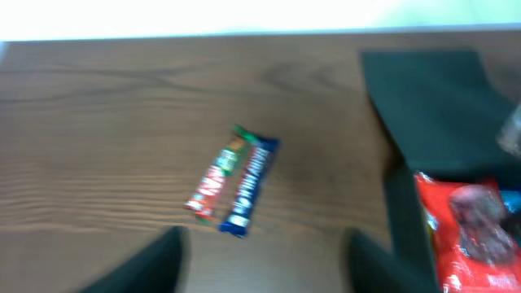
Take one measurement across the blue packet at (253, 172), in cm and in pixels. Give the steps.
True size ≈ 14.1 cm
Opposite edges: (232, 233), (265, 138)
Size in the image = √((265 - 232)² + (233 - 138)²) = 101 px
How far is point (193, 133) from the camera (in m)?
0.41
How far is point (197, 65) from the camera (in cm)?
46.9
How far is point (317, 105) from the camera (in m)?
0.43
